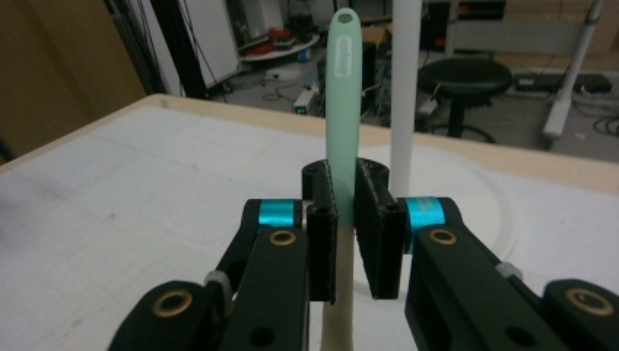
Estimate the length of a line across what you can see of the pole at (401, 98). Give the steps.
Actual span ≈ 1.9 cm
Endpoints: (391, 98), (414, 98)
Apparent span = 414 - 391 = 23 px
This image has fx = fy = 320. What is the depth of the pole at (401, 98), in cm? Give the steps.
Depth = focal length · actual span / apparent span = 320 · 1.9 / 23 = 26.4 cm
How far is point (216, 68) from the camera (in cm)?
248.2
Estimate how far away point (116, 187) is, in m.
0.442
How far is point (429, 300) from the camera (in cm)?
6.7
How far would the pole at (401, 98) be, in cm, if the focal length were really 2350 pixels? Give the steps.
Depth = focal length · actual span / apparent span = 2350 · 1.9 / 23 = 194.1 cm
